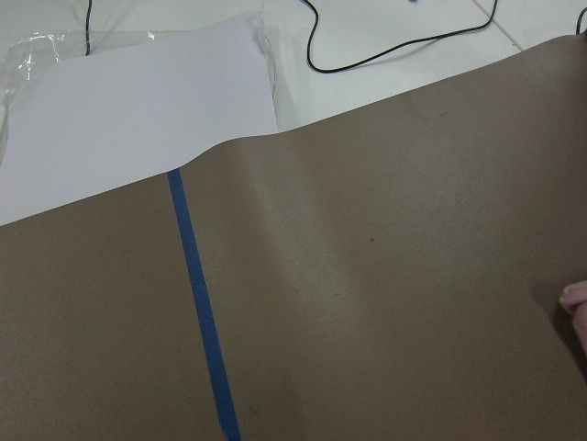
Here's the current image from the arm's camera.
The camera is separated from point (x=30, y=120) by 0.53 m.
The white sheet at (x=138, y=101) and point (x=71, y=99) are 0.09 m apart.
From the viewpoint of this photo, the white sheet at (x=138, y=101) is 0.52 m away.
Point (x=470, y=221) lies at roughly 0.29 m from the camera.
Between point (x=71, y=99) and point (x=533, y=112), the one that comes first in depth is point (x=533, y=112).
